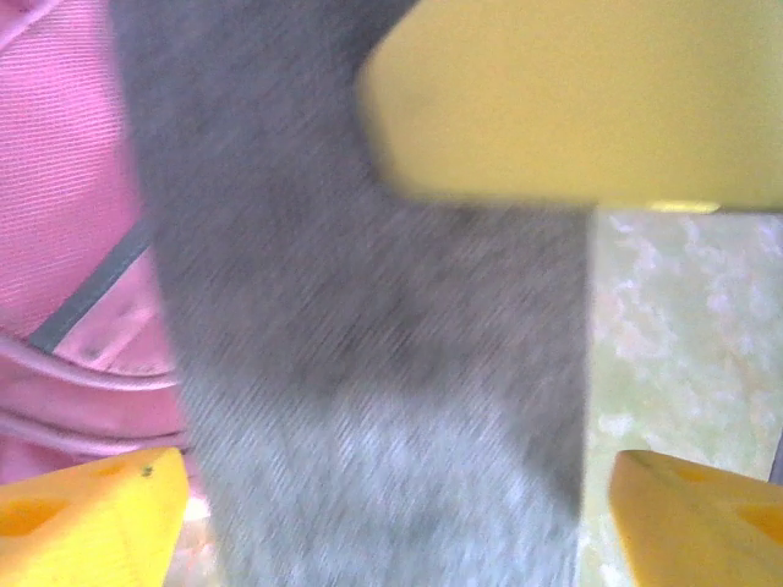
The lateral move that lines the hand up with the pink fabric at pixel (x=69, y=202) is 0.122 meters left.
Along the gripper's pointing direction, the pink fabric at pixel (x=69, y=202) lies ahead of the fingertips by 0.099 meters.
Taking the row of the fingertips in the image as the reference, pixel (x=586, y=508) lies below it.
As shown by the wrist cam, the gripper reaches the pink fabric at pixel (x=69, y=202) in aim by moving up.
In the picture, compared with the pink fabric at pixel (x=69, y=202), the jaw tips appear lower.
